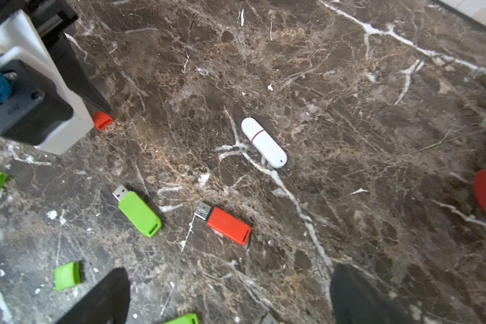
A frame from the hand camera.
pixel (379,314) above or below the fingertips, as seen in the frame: Below.
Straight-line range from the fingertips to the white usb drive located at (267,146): 16 cm.
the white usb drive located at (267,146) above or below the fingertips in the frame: Above.
